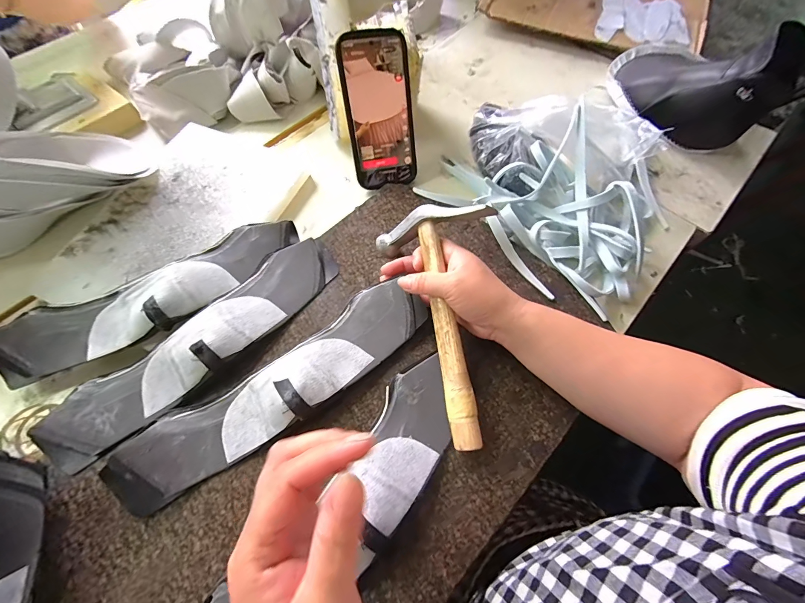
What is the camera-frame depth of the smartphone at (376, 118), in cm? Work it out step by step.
Edges: (366, 29), (381, 187)
Real span parallel to the image plane ≈ 20.2 cm
Span in the image = √((381 - 366)² + (187 - 29)²) = 159 px
Focal length ≈ 340 px
Distance = focal length · real span / span in the image = 340 · 20.2 / 159 = 43.2 cm
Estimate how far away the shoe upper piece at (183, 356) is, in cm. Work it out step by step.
Edges: (44, 454), (330, 257)
Real span parallel to the image plane ≈ 35.8 cm
Span in the image = √((330 - 44)² + (454 - 257)²) = 347 px
Distance = focal length · real span / span in the image = 340 · 35.8 / 347 = 35.1 cm
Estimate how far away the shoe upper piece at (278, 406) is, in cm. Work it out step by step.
Edges: (115, 495), (420, 300)
Real span parallel to the image plane ≈ 35.0 cm
Span in the image = √((420 - 115)² + (495 - 300)²) = 362 px
Distance = focal length · real span / span in the image = 340 · 35.0 / 362 = 32.9 cm
